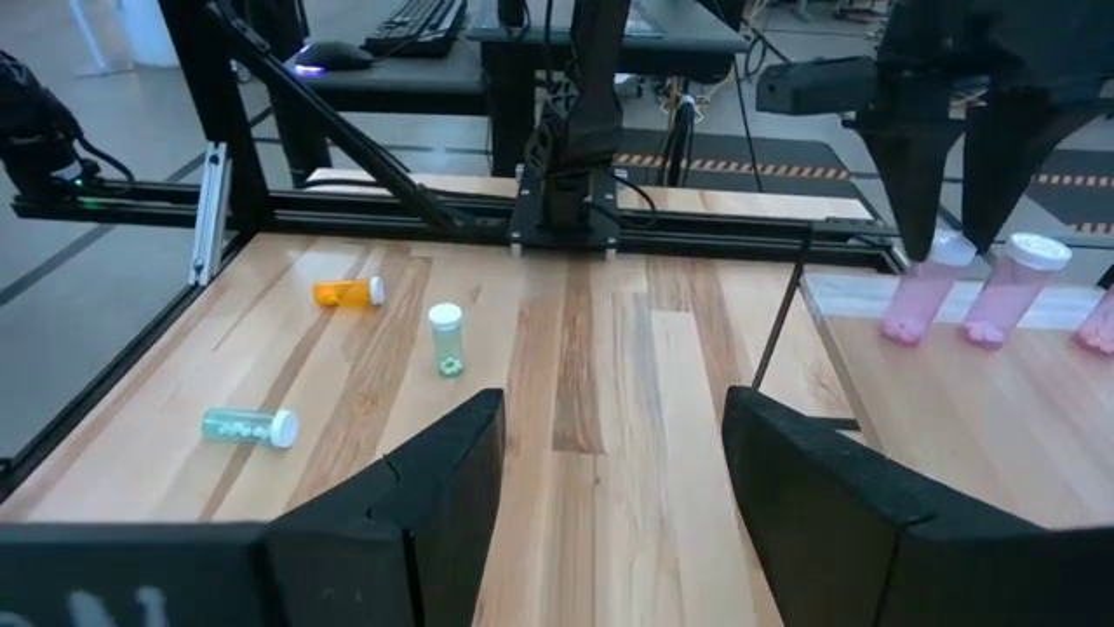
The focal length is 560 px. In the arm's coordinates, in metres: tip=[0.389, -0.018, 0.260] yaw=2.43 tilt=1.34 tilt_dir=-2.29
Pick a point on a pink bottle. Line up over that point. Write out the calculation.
Pink bottle: at (1034, 258)
Spot straight below the gripper: below the picture
Error right in the picture ≈ 0.225 m
Error up in the picture ≈ 0.168 m
Picture right, in the arm's axes = (cos(yaw), sin(yaw)) = (cos(2.43), sin(2.43)) = (-0.757, 0.653)
Picture up, in the arm's axes = (-sin(yaw), cos(yaw)) = (-0.653, -0.757)
Move = error right * picture right + error up * picture up = 0.225 * (-0.757, 0.653) + 0.168 * (-0.653, -0.757) = (-0.280, 0.020) m
Goal = tip + move = (0.389, -0.018) + (-0.280, 0.020) = (0.109, 0.002) m
Distance to move = sqrt((-0.280)^2 + 0.020^2) = 0.281 m
Lined up before the move (within 0.02 m)? 0.281 >= 0.02, so no
